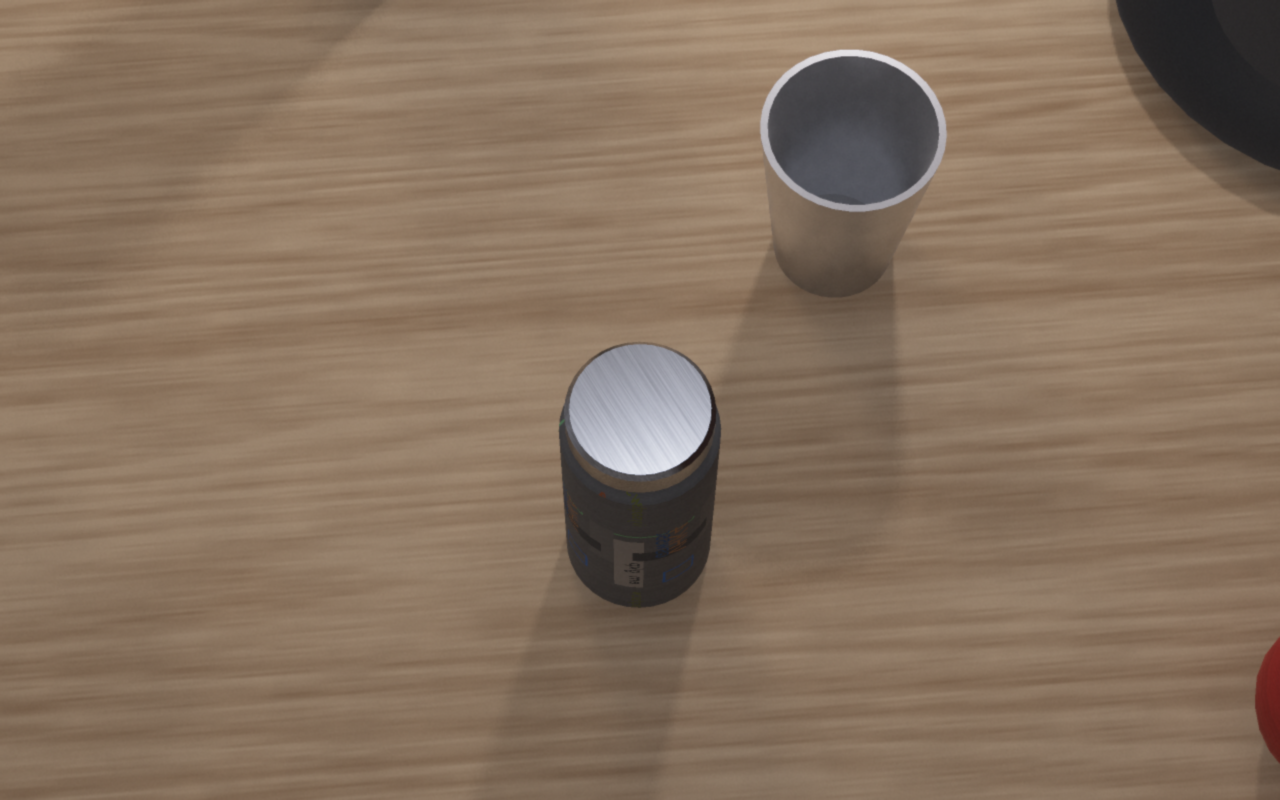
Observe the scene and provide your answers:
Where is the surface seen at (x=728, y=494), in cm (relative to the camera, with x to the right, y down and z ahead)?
(3.8, 4.1, 99.0)

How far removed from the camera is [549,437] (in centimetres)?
100.0

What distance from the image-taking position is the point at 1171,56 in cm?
106.4

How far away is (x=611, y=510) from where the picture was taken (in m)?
0.86

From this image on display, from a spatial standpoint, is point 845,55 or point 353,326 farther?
point 353,326

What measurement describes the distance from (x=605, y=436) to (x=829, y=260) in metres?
0.19

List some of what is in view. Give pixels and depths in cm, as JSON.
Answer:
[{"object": "jar", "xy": [639, 473], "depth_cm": 83.6}]

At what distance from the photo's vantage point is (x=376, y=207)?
1.05 m

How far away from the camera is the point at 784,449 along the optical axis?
999 millimetres

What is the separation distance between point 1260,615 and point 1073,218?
0.662ft

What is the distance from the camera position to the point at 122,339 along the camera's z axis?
101.8 centimetres

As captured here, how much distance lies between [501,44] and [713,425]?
31.0cm

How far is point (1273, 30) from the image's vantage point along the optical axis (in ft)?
3.55

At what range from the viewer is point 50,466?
994mm

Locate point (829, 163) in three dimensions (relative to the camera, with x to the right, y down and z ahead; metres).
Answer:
(0.085, -0.106, 1.025)

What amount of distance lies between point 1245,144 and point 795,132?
0.21m

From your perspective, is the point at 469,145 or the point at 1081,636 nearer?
the point at 1081,636

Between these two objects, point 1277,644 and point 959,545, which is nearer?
point 1277,644
